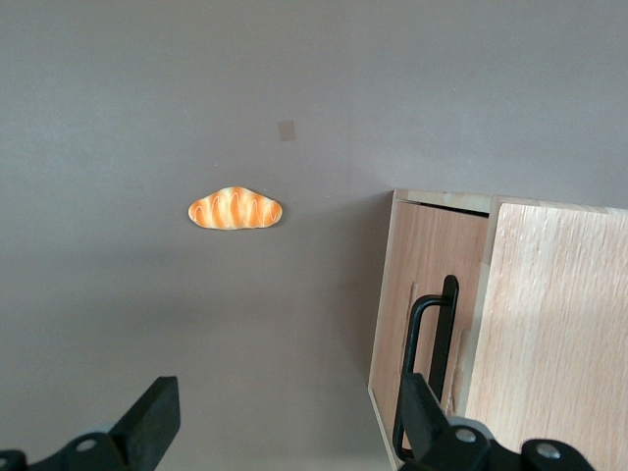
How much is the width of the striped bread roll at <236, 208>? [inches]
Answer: Approx. 2.5 inches
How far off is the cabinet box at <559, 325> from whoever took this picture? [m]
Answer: Approx. 0.285 meters
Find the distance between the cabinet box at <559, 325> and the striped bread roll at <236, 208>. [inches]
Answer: Approx. 16.4 inches
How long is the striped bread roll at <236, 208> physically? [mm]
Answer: Approx. 135 millimeters
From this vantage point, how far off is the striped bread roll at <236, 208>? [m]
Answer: Approx. 0.554 meters
